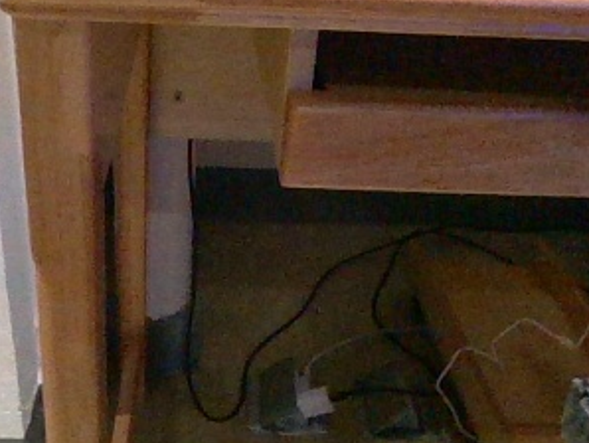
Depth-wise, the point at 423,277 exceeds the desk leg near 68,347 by ninety-one centimetres.
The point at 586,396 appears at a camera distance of ten centimetres.
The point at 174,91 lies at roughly eighty-five centimetres from the camera.
